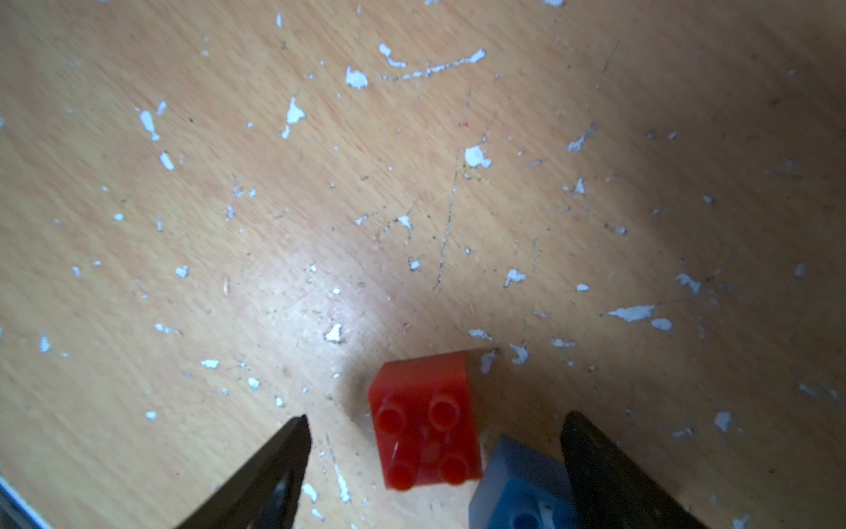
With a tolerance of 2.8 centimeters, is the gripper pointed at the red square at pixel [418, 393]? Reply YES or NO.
YES
